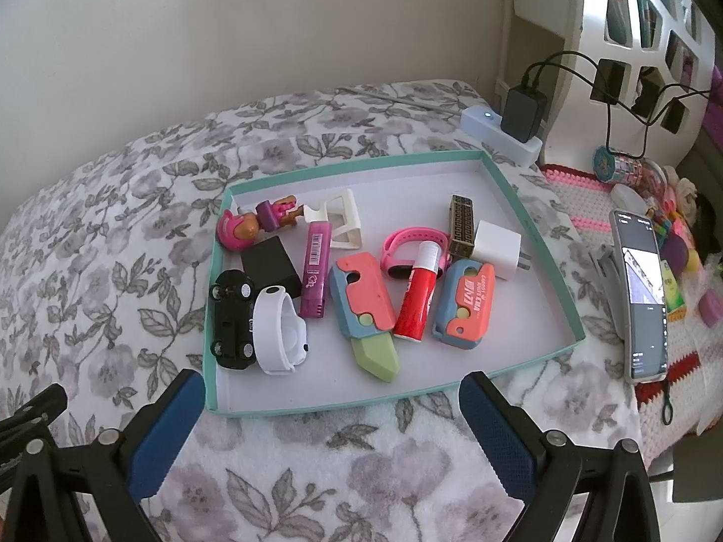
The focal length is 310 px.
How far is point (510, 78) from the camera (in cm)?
41.5
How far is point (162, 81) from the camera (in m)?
0.434
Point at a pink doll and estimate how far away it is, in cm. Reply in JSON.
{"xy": [244, 228], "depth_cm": 25.4}
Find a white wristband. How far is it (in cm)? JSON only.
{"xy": [278, 329], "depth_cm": 19.2}
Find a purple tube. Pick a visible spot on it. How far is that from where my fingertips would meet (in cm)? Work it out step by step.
Where the fingertips would meet: at (332, 366), depth: about 12.9 cm
Purple tube: at (316, 270), depth: about 23.8 cm
Ahead = object depth - fingertip depth = 23.8 - 12.9 = 10.9 cm
Right of the fingertips: about -1.1 cm
Down from the fingertips: about -4.6 cm
Distance = sqrt(ahead^2 + right^2 + down^2) = sqrt(10.9^2 + (-1.1)^2 + (-4.6)^2) = 11.9 cm
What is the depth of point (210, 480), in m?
0.183
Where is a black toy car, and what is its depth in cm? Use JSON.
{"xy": [230, 319], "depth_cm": 21.4}
